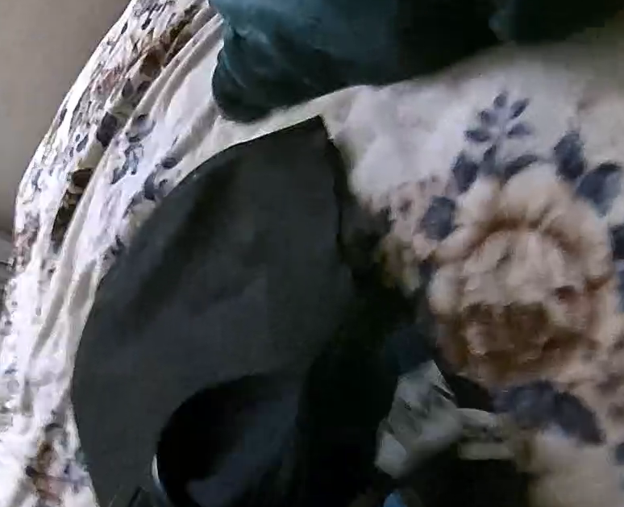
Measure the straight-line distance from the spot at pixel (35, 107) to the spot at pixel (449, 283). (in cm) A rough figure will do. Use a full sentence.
As the crow flies, the spot at pixel (35, 107) to the spot at pixel (449, 283) is 161 centimeters.
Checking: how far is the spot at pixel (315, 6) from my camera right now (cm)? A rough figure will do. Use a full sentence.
Looking through the camera, the spot at pixel (315, 6) is about 34 centimeters away.
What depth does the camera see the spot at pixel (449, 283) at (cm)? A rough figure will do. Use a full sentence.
The scene depth at the spot at pixel (449, 283) is 26 centimeters.
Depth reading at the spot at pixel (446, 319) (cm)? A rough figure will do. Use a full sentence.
In this image, the depth of the spot at pixel (446, 319) is roughly 25 centimeters.
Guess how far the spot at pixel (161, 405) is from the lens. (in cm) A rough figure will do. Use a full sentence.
The estimated depth of the spot at pixel (161, 405) from the camera is 33 centimeters.
